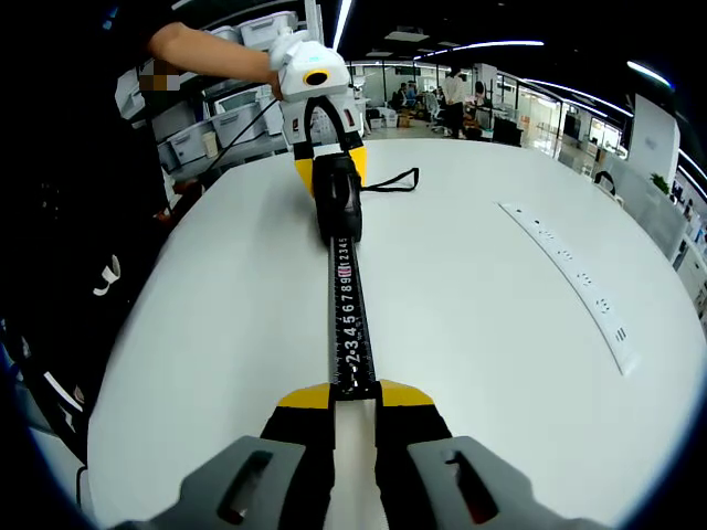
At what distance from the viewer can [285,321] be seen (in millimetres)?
181

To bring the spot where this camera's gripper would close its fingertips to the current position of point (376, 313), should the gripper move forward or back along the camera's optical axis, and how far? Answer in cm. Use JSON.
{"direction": "forward", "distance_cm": 5.6}

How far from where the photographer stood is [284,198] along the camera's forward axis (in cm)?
35.2

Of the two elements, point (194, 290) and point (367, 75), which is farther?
point (367, 75)

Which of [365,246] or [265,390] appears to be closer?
[265,390]

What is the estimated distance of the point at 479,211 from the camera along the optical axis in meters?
0.284

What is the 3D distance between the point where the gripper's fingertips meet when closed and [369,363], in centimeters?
1.0

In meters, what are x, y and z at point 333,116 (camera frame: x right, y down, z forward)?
(-0.029, -0.188, 0.235)

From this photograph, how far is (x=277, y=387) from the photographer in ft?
0.462

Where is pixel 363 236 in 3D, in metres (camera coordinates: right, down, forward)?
(0.007, -0.039, 0.255)

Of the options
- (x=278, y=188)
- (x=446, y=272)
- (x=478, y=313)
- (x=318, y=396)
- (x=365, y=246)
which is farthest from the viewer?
(x=278, y=188)

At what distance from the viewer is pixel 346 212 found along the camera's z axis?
0.694ft

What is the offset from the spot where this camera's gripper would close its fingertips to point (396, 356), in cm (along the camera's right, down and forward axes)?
(2.3, -0.4, 2.8)

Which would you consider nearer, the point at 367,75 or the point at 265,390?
the point at 265,390

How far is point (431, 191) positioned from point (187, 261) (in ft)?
1.208

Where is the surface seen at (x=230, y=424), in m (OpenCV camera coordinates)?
(-0.087, 0.105, 0.118)

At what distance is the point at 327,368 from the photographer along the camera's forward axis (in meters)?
0.151

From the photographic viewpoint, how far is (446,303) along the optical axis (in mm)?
182

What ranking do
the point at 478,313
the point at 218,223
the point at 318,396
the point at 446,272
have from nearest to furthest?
the point at 318,396 → the point at 478,313 → the point at 446,272 → the point at 218,223

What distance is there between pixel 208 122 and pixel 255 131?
33.4 centimetres

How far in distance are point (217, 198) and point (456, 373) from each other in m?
0.505

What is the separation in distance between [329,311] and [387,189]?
227 millimetres

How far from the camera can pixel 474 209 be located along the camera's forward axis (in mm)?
288

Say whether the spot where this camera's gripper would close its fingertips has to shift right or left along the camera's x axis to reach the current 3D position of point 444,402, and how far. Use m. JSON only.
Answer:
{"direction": "right", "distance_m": 0.051}

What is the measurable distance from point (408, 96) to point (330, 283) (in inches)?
241.79

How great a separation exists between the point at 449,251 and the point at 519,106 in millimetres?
6003

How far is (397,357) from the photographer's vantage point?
0.502ft
